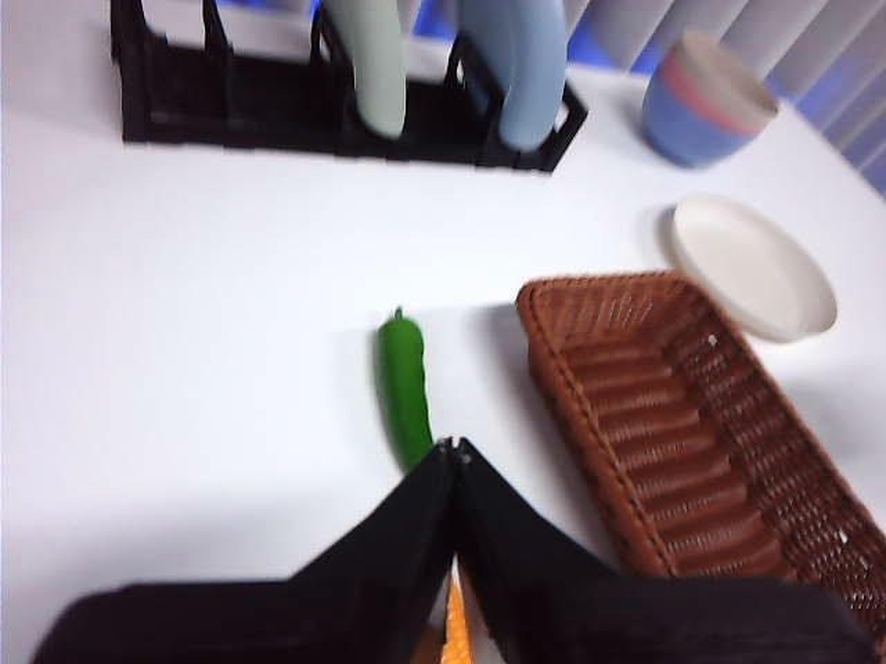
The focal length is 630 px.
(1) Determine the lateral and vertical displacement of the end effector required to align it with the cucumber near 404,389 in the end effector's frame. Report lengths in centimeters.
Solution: left: 3 centimeters, down: 10 centimeters
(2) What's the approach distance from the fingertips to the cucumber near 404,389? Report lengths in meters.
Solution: roughly 0.25 meters
